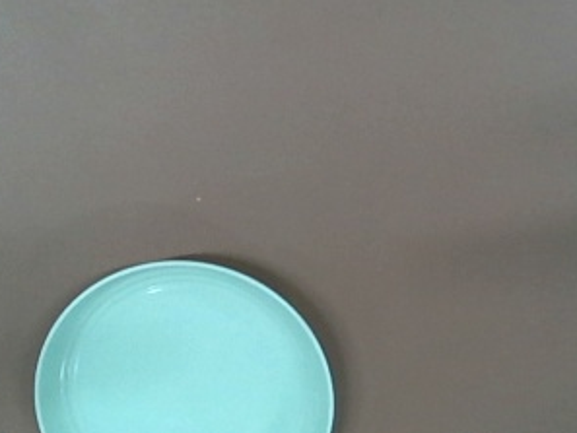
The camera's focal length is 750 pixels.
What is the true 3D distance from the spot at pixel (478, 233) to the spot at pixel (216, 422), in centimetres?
21.9 centimetres

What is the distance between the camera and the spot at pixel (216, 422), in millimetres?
522 millimetres

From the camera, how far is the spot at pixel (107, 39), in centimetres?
46.7 centimetres

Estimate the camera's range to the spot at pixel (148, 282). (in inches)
19.6 inches

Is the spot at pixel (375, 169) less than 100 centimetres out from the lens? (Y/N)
Y

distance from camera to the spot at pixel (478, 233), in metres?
0.487 metres

